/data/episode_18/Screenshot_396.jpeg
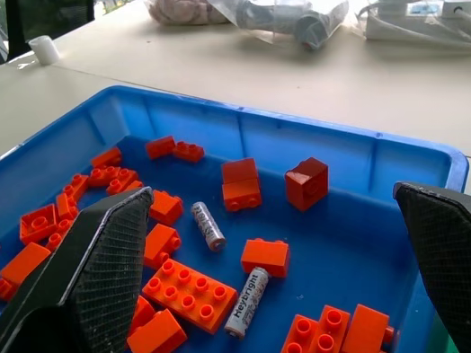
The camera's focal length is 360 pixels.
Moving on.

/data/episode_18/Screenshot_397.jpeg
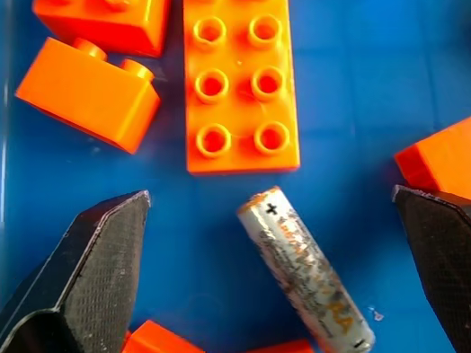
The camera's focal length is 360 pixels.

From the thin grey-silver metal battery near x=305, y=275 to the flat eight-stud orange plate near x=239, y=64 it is 0.057 m.
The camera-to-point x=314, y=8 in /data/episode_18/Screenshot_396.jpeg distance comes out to 0.467 m.
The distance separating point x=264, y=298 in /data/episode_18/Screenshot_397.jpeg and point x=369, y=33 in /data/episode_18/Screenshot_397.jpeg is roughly 0.089 m.
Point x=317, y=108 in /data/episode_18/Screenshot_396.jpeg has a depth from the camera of 0.370 m.
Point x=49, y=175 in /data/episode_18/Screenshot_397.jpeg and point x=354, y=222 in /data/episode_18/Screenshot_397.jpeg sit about 0.092 m from each other.
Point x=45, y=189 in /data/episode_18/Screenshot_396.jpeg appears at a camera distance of 0.326 m.
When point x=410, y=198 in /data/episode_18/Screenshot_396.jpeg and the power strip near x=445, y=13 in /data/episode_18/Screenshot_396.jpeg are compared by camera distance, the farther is the power strip near x=445, y=13 in /data/episode_18/Screenshot_396.jpeg.
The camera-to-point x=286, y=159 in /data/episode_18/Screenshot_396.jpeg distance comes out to 0.285 m.
